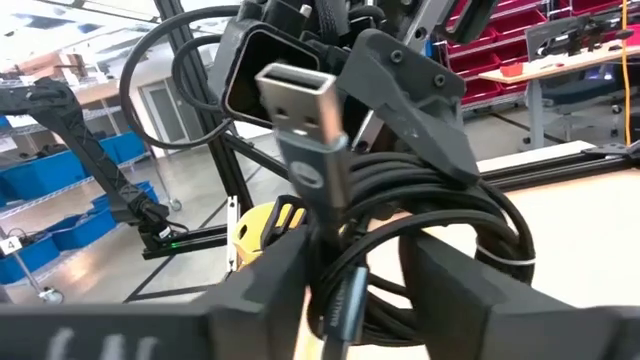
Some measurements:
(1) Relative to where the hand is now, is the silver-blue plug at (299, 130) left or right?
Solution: left
